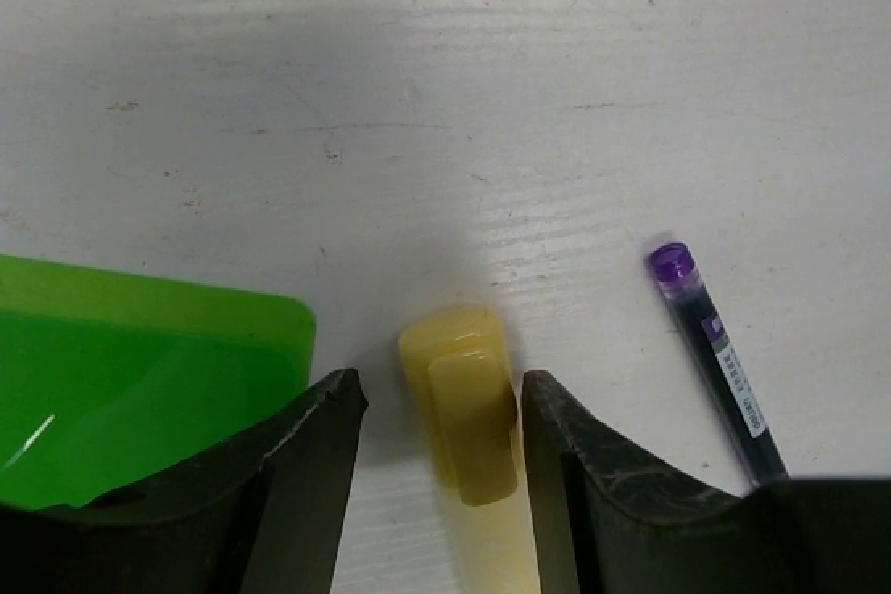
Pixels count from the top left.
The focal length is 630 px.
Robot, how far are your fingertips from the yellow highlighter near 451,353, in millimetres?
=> Around 15 millimetres, I'd say.
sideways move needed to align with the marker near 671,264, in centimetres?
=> My estimate is 5.4 centimetres right.
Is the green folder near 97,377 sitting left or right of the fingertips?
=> My answer: left.
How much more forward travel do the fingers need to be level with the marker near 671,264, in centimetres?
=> Roughly 1.9 centimetres.
